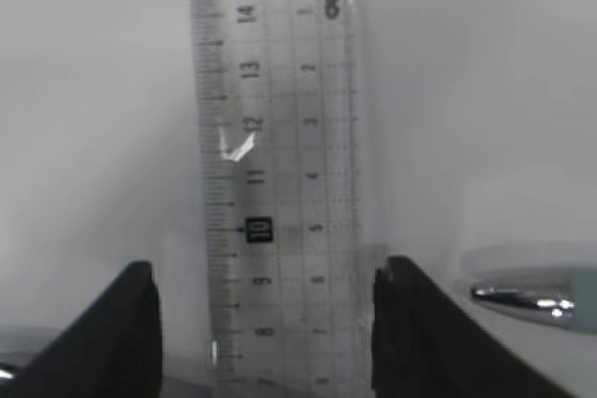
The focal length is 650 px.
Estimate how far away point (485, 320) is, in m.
0.130
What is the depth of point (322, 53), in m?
0.120
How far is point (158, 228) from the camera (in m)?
0.132
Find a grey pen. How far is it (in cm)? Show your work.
Location: (579, 298)
Opposite edges: (580, 331), (585, 268)
Apparent size = √((585 - 580)² + (331 - 268)²) = 63 px
True size ≈ 1.1 cm
Distance from the camera = focal length × true size / apparent size = 650 × 1.1 / 63 = 11.3 cm
